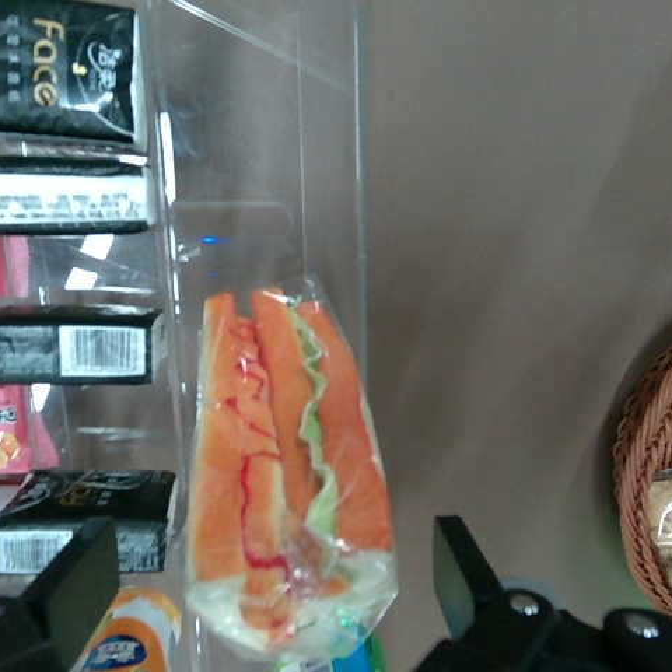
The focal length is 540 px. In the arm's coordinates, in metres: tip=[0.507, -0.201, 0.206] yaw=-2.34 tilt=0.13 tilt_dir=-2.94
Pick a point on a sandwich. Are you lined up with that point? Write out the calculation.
Sandwich: pixel (287, 462)
Going straight down, the gripper lands at: (280, 522)
Gap right in the image ≈ 0.002 m
Gap up in the image ≈ 0.024 m
Image right, in the arm's axes = (cos(yaw), sin(yaw)) = (cos(-2.34), sin(-2.34)) = (-0.696, -0.718)
Image up, in the arm's axes = (-sin(yaw), cos(yaw)) = (0.718, -0.696)
Move = gap right × image right + gap up × image up = 0.002 × (-0.696, -0.718) + 0.024 × (0.718, -0.696) = (0.016, -0.018) m
New position = tip + move = (0.507, -0.201) + (0.016, -0.018) = (0.523, -0.219) m
Distance to move = √(0.016² + (-0.018)²) = 0.024 m
Lined up (within 0.02 m)? 0.024 ≥ 0.02, so no
